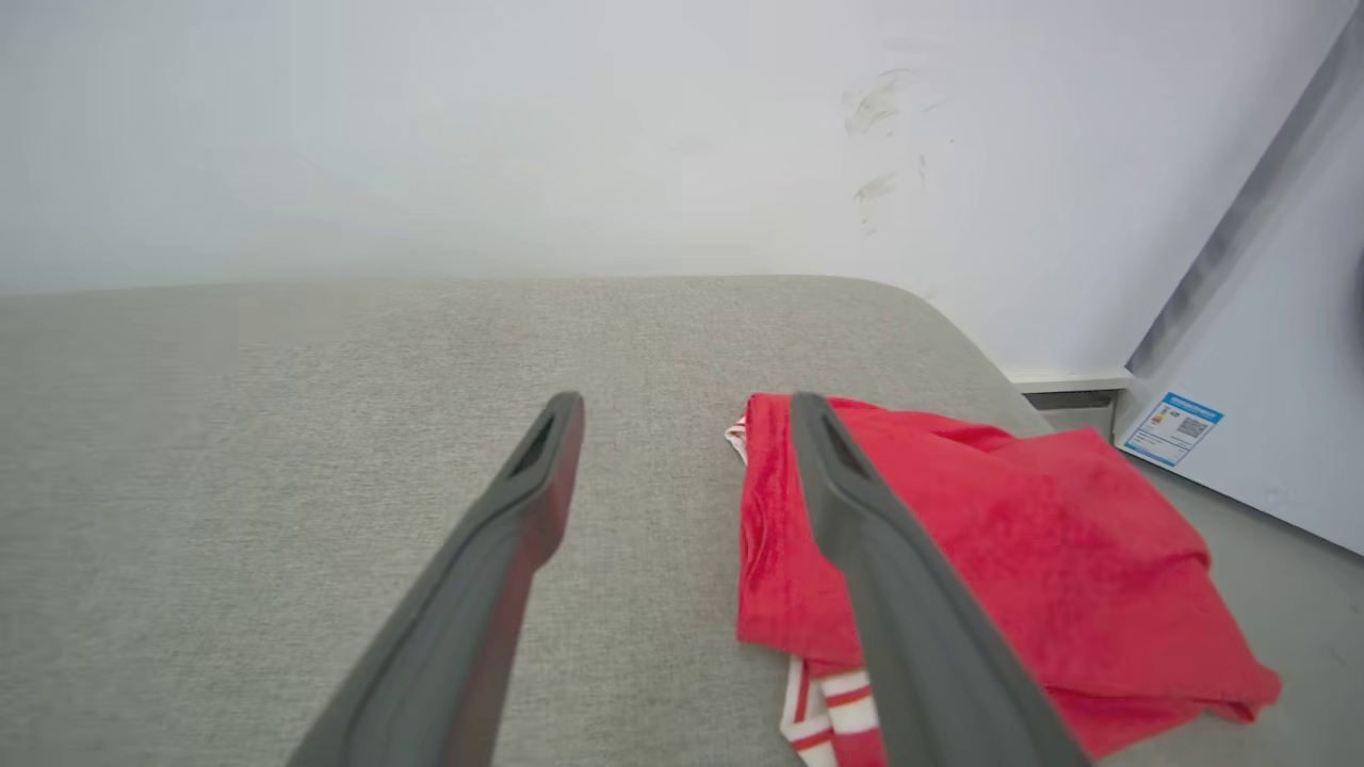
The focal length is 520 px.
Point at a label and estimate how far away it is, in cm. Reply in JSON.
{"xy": [1172, 426], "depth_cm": 73.2}
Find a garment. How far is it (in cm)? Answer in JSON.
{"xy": [1013, 532], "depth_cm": 20.5}
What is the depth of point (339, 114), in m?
0.496
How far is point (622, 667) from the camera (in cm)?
18.9
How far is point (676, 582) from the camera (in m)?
0.215
